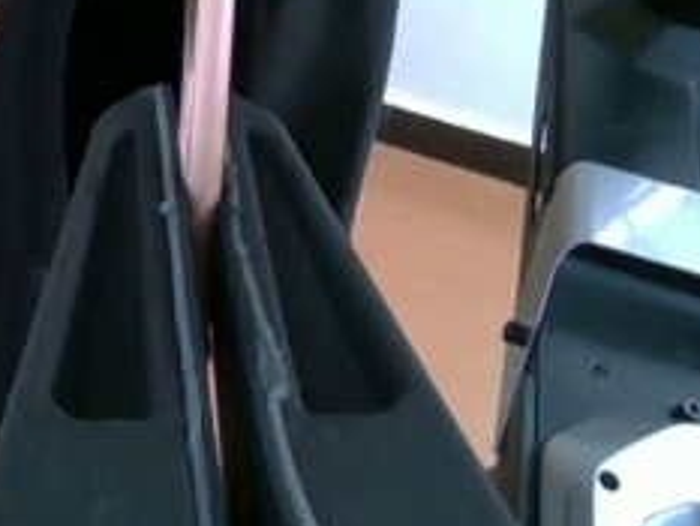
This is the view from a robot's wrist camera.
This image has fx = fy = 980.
At what distance from the camera does the spot at (629,311) appear? Answer: 0.458 meters.
how far is it the spot at (557,263) to the spot at (449,37) Answer: 1.260 meters.
how far away is the spot at (578,247) from the camera in this shot Answer: 0.453 meters.
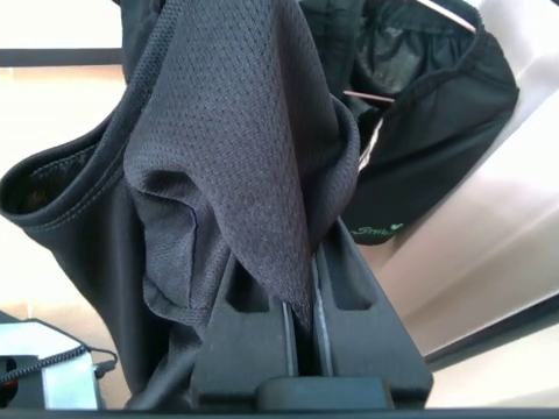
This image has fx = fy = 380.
At what distance from the camera does the spot at (457,321) appear? Answer: 0.708 meters.
how far is it the spot at (480,235) to the spot at (36,71) Answer: 1.714 meters.
how far away is the spot at (36,71) from the camera in this shot Answer: 1.499 meters.
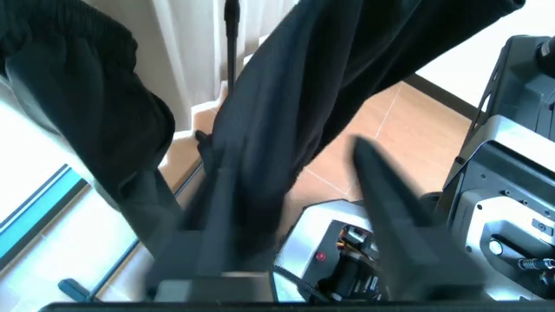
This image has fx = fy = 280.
At what distance from the camera does the spot at (208,91) appear? Answer: 1.346 meters.
how far is it the spot at (181,174) to the spot at (72,212) Answer: 0.464 meters.
how far away is the spot at (72,212) from the camera in this shot Answer: 1.157 meters.
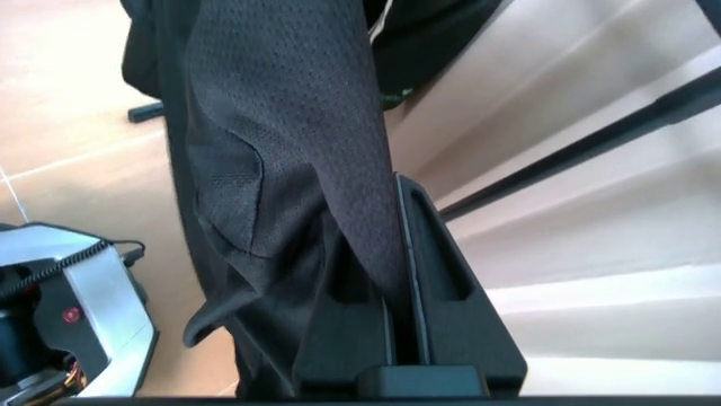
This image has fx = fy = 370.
At what distance from the camera does the spot at (718,166) appear? Answer: 0.443 meters.
how far is it the spot at (578,88) to the spot at (16,307) Answer: 1.101 meters.
how far away is the spot at (106,18) from the camera in this shot Answer: 1.178 meters.
